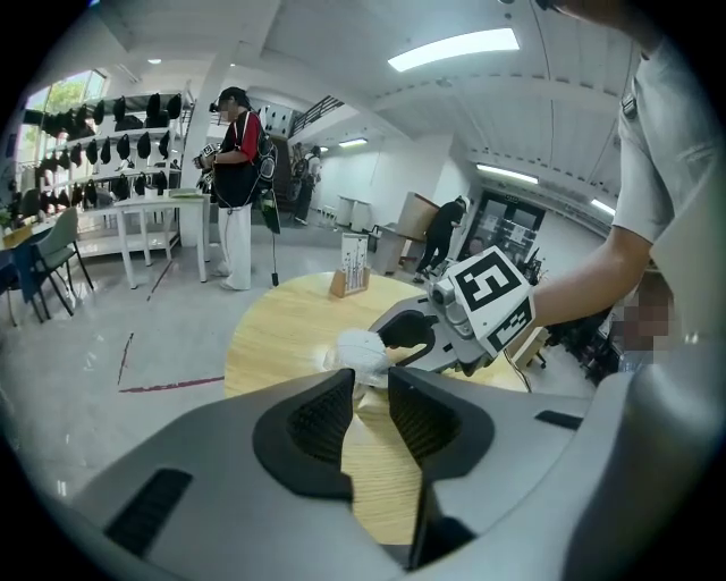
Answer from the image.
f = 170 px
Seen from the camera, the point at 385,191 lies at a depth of 3.71 meters.
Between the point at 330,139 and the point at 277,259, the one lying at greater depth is the point at 330,139.
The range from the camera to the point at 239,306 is 1.23 meters.
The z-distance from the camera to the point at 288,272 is 1.96 meters.
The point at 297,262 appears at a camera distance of 2.29 meters.
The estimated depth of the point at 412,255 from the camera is 3.19 meters.
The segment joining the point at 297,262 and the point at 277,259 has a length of 0.29 meters.
